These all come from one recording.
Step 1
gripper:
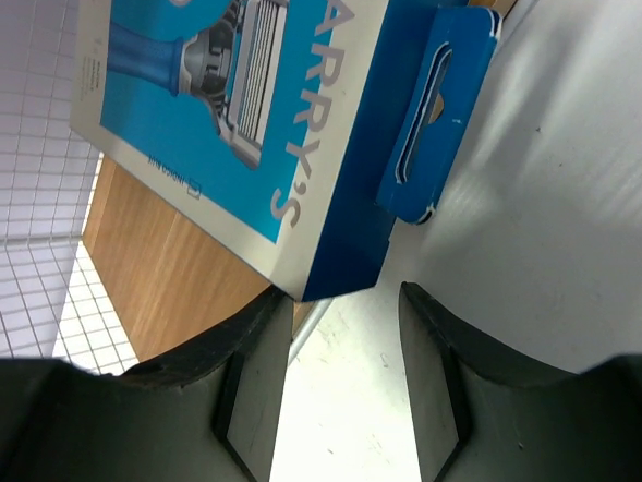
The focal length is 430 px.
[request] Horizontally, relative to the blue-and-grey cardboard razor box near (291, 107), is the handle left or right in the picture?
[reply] right
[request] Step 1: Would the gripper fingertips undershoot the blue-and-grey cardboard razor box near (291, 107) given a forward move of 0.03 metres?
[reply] No.
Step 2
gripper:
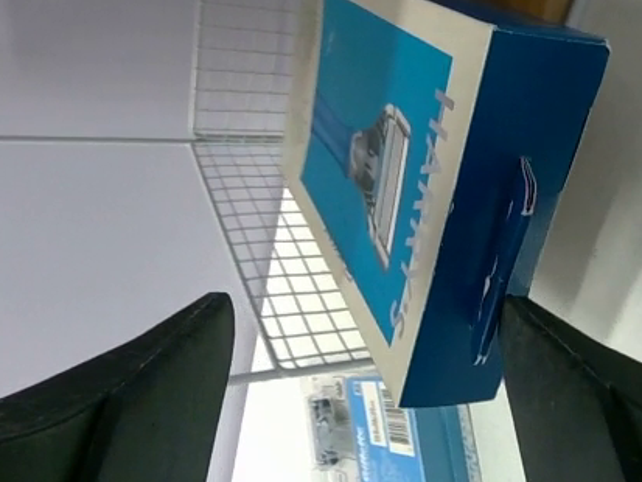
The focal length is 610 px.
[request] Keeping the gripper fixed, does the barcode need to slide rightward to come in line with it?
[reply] No.
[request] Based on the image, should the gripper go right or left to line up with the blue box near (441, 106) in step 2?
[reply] right
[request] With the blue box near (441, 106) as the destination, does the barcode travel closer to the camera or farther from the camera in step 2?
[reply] closer
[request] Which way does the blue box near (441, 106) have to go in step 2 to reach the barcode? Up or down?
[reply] down
